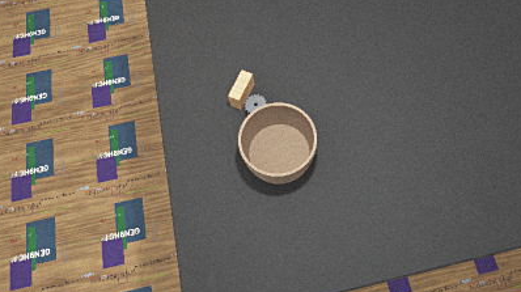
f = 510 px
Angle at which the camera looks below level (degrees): 69
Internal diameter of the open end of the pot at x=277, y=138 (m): 0.121
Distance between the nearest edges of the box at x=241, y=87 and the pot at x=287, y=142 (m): 0.045
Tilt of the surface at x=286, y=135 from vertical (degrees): 90
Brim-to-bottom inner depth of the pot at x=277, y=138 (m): 0.067
